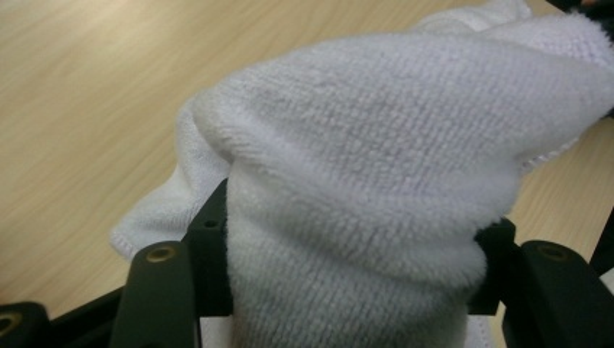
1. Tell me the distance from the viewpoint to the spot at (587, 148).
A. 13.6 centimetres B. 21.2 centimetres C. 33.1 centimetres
C
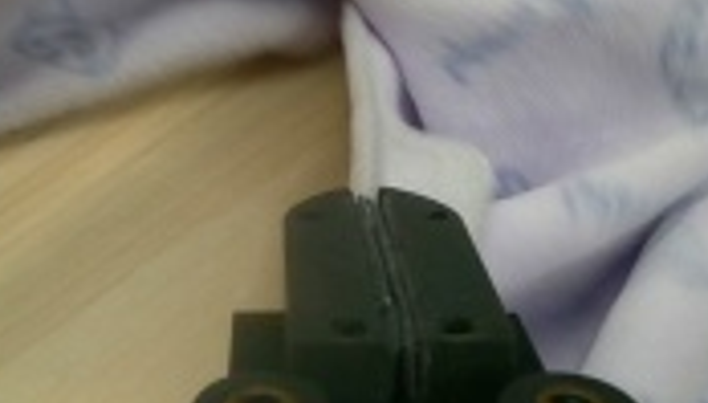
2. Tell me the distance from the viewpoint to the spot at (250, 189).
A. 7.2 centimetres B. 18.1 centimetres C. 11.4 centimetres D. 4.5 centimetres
B
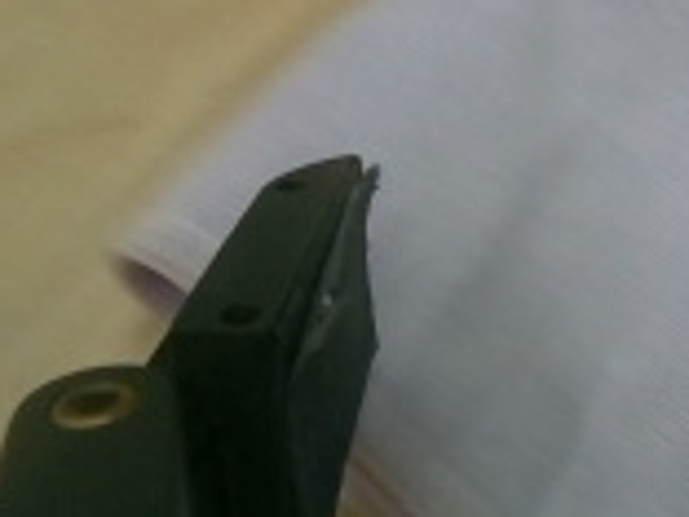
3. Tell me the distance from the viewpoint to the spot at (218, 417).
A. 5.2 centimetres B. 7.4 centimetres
B
